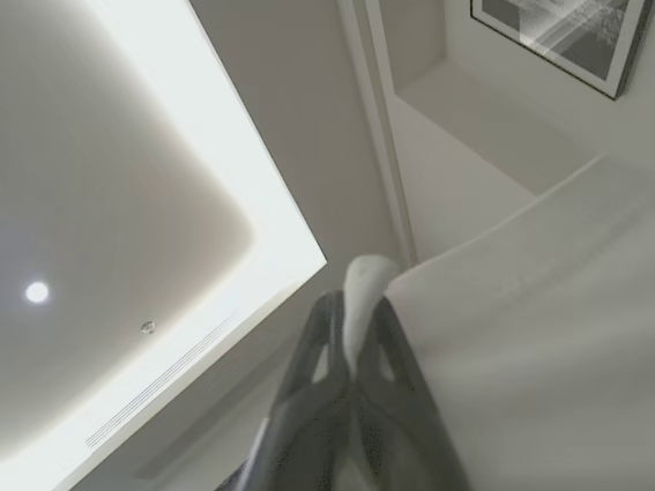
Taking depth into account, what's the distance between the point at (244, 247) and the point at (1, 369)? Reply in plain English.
Roughly 3.9 ft.
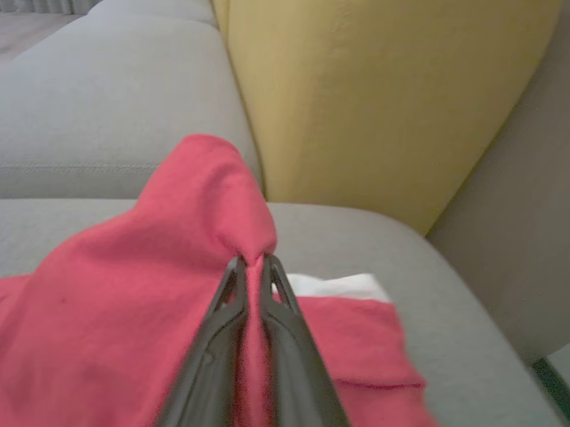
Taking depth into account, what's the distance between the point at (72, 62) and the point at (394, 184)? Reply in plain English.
Roughly 2.3 ft.
